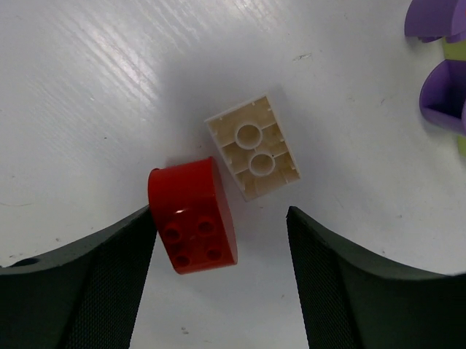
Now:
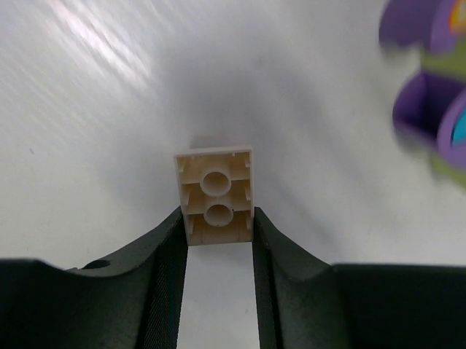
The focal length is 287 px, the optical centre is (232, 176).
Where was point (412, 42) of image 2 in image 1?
[435, 31]
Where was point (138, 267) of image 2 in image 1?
on the gripper
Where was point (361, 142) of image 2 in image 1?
[390, 129]
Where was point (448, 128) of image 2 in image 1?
out of view
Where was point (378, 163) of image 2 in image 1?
[406, 149]
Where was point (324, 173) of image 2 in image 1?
[355, 159]
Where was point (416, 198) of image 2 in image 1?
[445, 184]
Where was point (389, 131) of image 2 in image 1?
[416, 118]
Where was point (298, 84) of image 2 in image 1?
[331, 76]
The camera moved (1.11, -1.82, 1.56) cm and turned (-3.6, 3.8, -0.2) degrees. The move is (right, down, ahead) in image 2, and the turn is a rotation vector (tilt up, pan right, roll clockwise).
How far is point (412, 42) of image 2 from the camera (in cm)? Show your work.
Same point in image 1: (435, 31)
Lens distortion: small
Without the rotation = (435, 31) rotated by (3.6, -3.8, 0.2) degrees = (414, 15)
Parallax in y = 15 - 42 = -27 px
Pixels from centre = 15 - 176 = -161 px
Depth = (focal length * move down - pixels from centre * move ahead) / parallax = (287 * (-1.82) - (-161) * 1.56) / (-27) = (-522.34 - (-251.16)) / (-27) = -271.18 / (-27) = 10.0 cm
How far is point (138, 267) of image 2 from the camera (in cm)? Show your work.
Same point in image 1: it moves with the camera, so can't triangulate
Estimated depth ~ 7.2 cm
